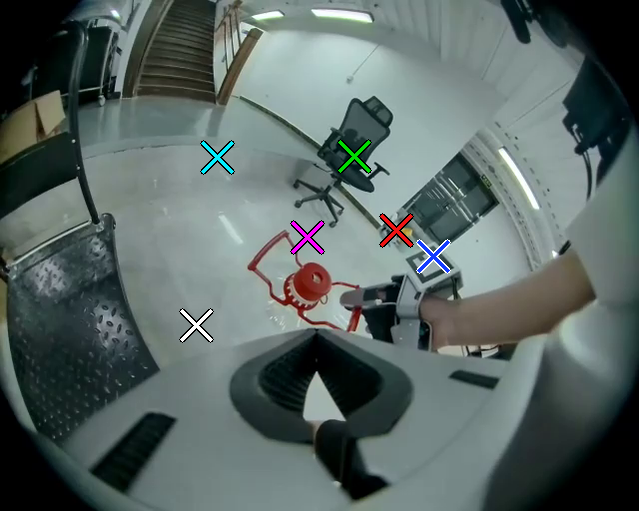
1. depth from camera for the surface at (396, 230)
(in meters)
Close to 2.388 m.
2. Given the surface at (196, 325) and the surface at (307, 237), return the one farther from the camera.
That would be the surface at (307, 237).
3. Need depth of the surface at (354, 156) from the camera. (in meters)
Close to 1.365 m.
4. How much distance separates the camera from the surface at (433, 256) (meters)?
Close to 0.186 m.
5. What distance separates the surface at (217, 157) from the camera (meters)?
Depth: 0.800 m.
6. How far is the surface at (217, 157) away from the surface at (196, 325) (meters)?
The distance is about 1.017 m.
